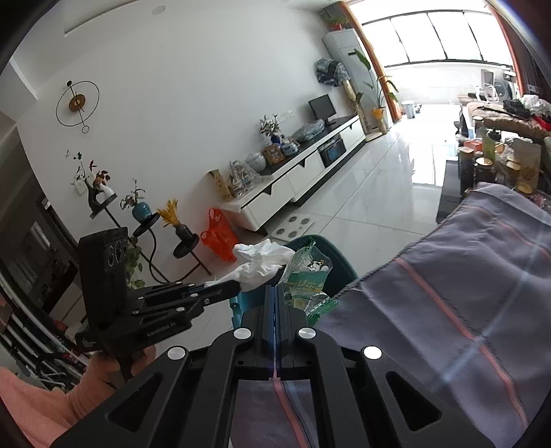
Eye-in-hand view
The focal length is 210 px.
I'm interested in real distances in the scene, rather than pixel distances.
(1) Now find how far the spot at (202, 226) is from the spot at (141, 268). Use a full sentence.
Solution: The direct distance between the spot at (141, 268) and the spot at (202, 226) works out to 0.62m.
(2) Now find how far the spot at (120, 114) is from the spot at (366, 169). Use a full sentence.
Solution: The direct distance between the spot at (366, 169) and the spot at (120, 114) works out to 2.23m.
(3) Now find how far the spot at (261, 173) is from the spot at (180, 251). Use a full sentence.
Solution: The direct distance between the spot at (180, 251) and the spot at (261, 173) works out to 0.90m.
